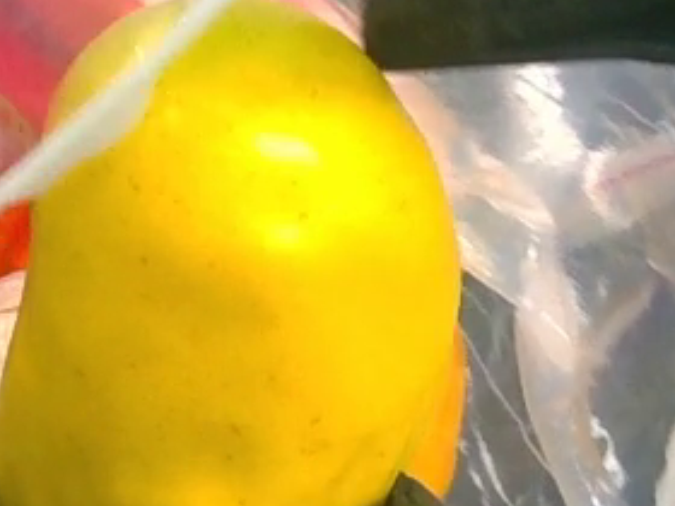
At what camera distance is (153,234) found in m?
0.10

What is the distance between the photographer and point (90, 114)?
98 mm

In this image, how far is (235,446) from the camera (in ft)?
0.36

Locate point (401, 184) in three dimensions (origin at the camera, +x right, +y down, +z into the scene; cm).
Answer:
(0.6, -0.7, 10.8)

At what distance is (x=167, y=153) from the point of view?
0.10 metres

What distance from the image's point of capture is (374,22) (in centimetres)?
11.8

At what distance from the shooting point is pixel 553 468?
1.406 feet

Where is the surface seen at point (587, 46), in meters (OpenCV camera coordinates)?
(0.026, -0.022, 0.120)

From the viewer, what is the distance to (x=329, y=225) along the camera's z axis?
103 millimetres

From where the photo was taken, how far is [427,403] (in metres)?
0.12

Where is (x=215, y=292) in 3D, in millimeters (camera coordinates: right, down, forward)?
(-12, 4, 102)

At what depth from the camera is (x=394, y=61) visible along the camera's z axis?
122mm
